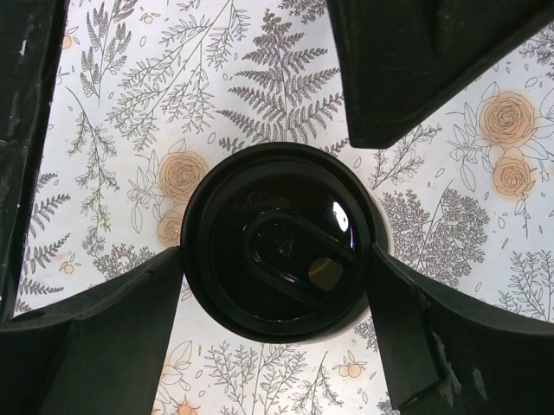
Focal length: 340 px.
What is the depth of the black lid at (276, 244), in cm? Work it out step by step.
Physical size ≈ 8.3 cm
Endpoints: (246, 335), (310, 148)
Size in pixels = √((310 − 246)² + (335 − 148)²) = 198 px
Distance from the camera = focal length × physical size ÷ size in pixels = 340 × 8.3 ÷ 198 = 14.3 cm
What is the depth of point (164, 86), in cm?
25.4
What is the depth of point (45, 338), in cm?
6.1
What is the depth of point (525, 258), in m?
0.243
